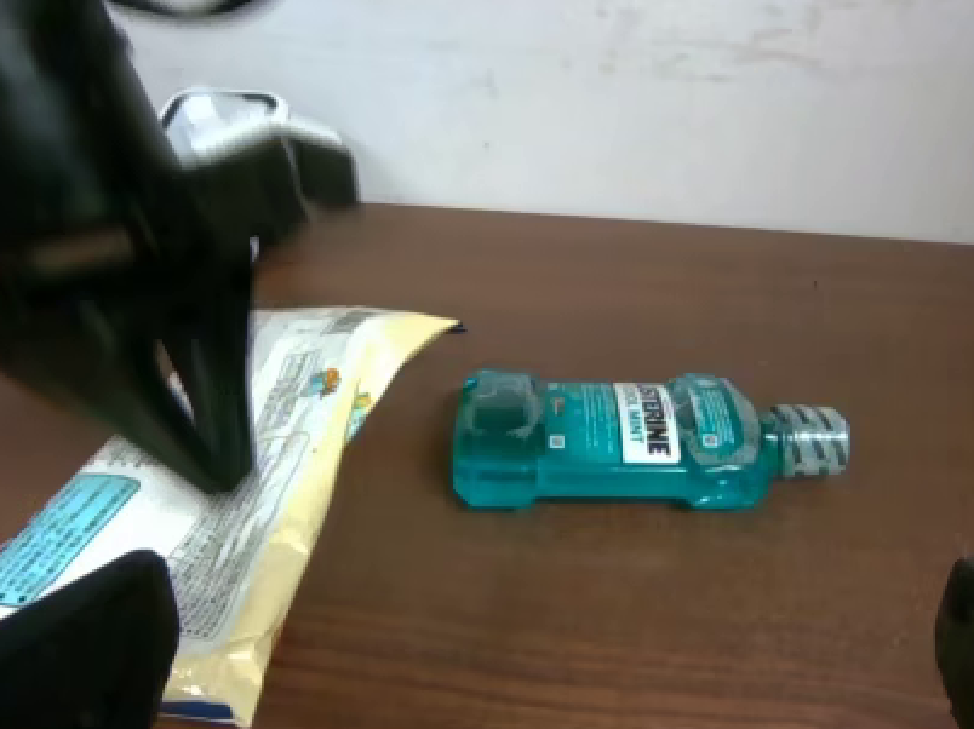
[INFO] the bottle at <636, 439> forward distance from tips along the gripper's axis: 8.2 inches
[INFO] TCP lateral offset to the pouch at <221, 541>: Left: 4.5 inches
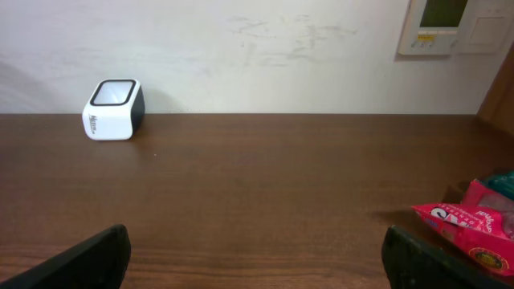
[INFO] the red packet at <466, 233> forward distance from tips along the gripper's axis: 5.3 inches
[INFO] TCP lateral offset to the red packet at <466, 233>: Right: 8.6 inches
